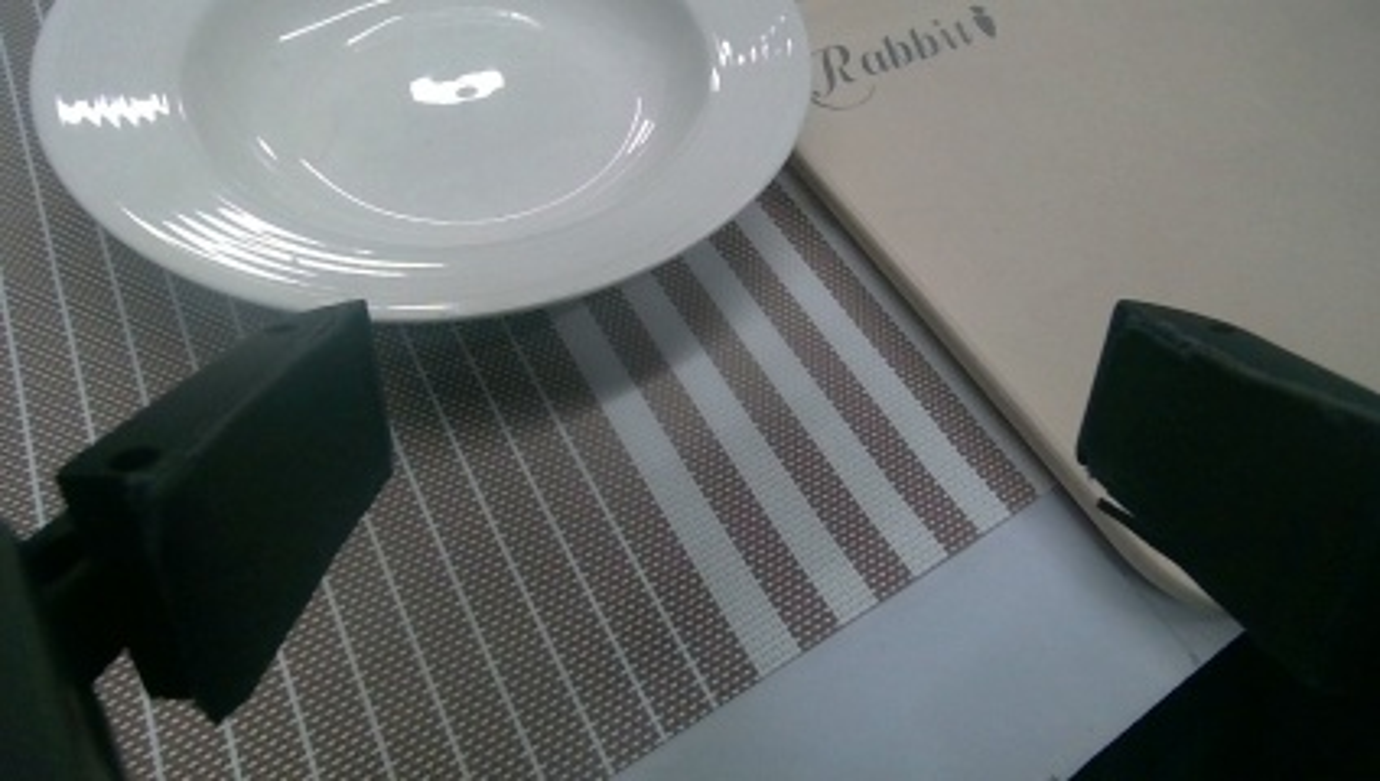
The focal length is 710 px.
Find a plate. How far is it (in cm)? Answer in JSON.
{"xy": [421, 138], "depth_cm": 22.2}
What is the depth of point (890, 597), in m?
0.170
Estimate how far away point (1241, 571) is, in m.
0.073
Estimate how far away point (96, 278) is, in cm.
19.4
